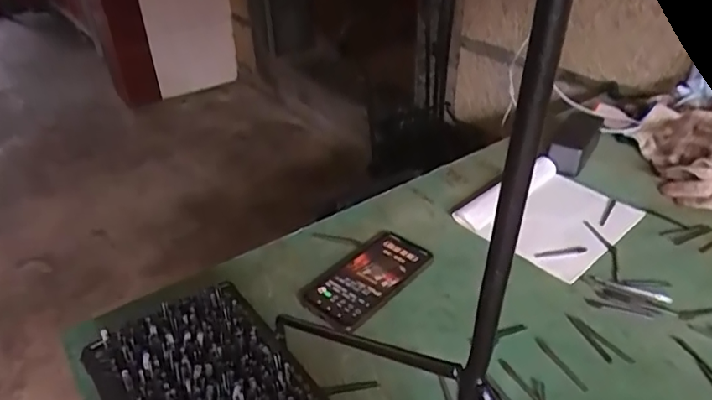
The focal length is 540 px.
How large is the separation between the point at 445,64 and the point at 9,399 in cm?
126.6

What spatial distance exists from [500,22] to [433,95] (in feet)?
0.75

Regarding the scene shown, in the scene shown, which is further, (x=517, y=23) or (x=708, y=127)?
(x=517, y=23)

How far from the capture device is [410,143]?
1.46m

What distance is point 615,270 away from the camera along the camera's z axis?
652 millimetres

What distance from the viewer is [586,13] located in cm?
111.2

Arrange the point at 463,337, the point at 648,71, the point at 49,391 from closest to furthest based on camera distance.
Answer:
the point at 463,337 → the point at 648,71 → the point at 49,391

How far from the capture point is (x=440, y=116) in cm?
137.8

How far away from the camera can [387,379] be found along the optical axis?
1.731 feet

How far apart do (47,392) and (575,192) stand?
115.3cm

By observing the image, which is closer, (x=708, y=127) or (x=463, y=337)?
(x=463, y=337)

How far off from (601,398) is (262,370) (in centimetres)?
31.8

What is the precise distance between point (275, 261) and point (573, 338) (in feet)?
1.13

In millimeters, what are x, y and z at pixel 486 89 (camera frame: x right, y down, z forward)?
(335, -284, 1395)

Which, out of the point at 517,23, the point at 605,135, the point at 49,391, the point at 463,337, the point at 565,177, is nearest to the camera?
the point at 463,337

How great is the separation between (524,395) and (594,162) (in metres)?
0.49

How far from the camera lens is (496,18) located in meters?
1.27

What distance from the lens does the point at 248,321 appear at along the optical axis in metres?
0.50

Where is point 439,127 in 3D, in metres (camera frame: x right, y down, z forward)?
(0.218, -0.190, 1.413)

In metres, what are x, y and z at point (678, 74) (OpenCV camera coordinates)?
(0.607, -0.237, 1.026)

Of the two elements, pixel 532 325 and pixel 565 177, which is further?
pixel 565 177

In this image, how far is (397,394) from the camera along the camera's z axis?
514 millimetres

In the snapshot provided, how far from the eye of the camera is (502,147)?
88.2cm
